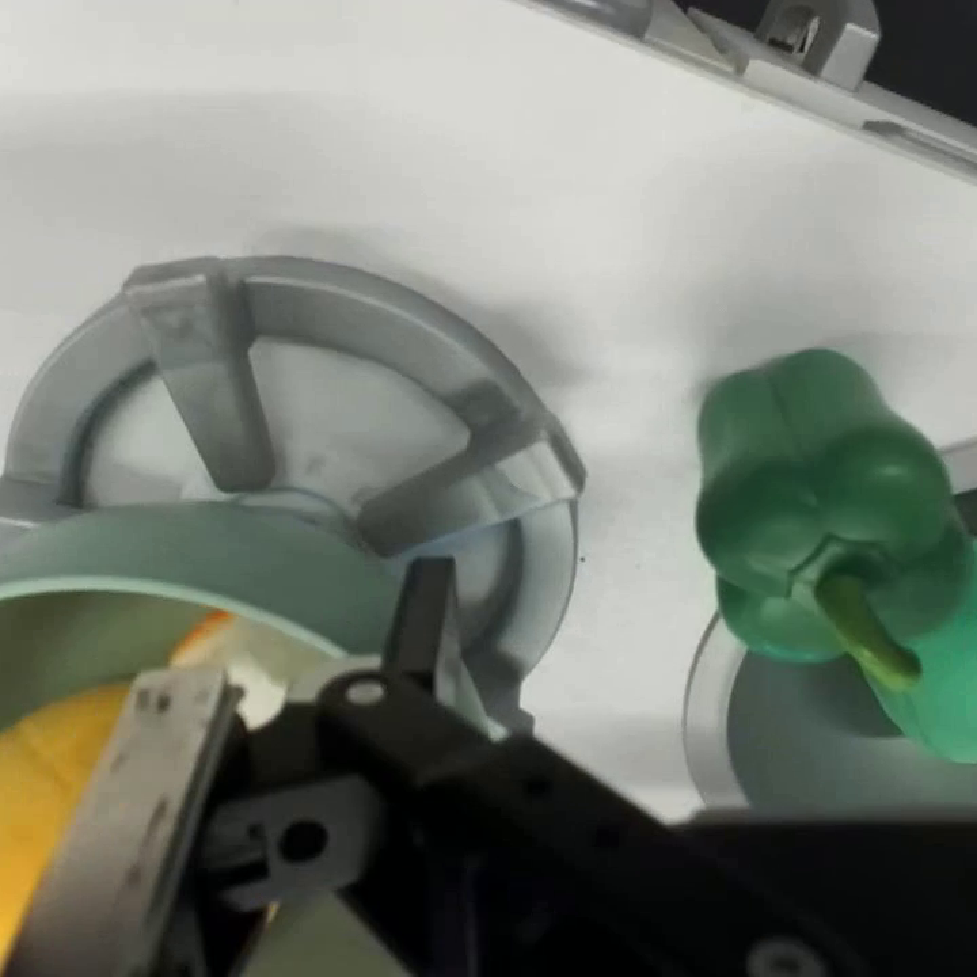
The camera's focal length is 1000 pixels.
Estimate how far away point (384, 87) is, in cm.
18.4
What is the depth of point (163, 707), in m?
0.109
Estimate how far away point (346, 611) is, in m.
0.171
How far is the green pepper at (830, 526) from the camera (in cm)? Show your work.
Physical size: about 4.2 cm
Edge pixels: (712, 566), (950, 487)
Apparent size = sqrt((950 - 712)^2 + (566 - 487)^2) = 251 px
Depth = focal length * physical size / apparent size = 1000 * 4.2 / 251 = 16.7 cm
